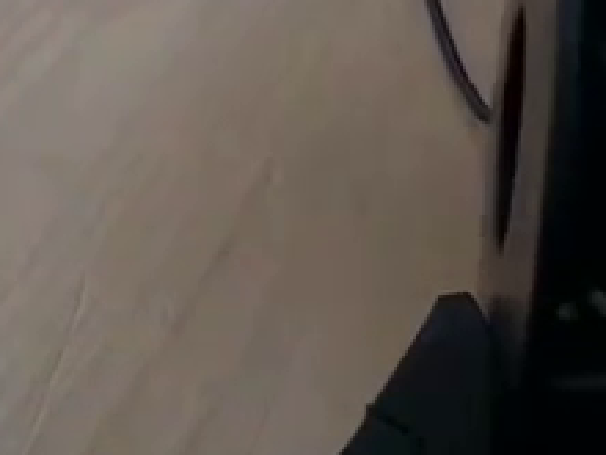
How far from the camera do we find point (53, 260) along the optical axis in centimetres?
14.0

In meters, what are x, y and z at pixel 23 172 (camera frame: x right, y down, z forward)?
(-0.045, -0.009, 0.152)

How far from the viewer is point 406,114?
0.152 meters

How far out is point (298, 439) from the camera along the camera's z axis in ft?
0.387

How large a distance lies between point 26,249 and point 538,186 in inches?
3.54

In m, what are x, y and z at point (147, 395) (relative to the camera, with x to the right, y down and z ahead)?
(-0.020, 0.022, 0.125)

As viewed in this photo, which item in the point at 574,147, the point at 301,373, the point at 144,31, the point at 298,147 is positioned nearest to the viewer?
the point at 574,147

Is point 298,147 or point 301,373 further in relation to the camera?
point 298,147

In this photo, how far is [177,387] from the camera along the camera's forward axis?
0.410 ft

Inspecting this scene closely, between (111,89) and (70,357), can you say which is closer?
(70,357)

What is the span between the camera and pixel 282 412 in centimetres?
12.1

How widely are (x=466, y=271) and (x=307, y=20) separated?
0.065 meters

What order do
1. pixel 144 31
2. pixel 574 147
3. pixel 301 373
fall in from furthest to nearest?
pixel 144 31
pixel 301 373
pixel 574 147

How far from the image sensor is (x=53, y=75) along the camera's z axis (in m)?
0.167

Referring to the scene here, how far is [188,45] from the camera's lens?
0.169 m

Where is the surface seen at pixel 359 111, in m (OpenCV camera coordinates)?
(0.010, -0.020, 0.154)

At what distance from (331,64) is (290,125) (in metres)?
0.016

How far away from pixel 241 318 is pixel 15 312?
0.108ft

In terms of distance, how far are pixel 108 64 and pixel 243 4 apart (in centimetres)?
2.8

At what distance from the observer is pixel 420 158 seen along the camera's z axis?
14.6 centimetres

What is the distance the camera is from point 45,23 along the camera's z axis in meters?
0.176
